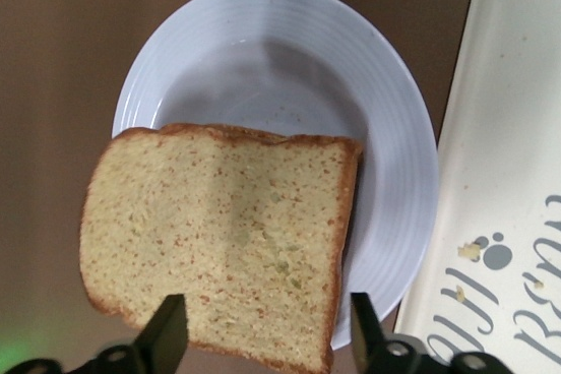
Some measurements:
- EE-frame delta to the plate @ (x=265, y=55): Left by 0.5 cm, up by 11.6 cm and forward by 8.4 cm.
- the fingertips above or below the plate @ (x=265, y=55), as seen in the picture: Below.
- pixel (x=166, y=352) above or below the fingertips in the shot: Below.
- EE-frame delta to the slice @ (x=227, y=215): Left by 2.2 cm, up by 3.1 cm and forward by 3.3 cm.
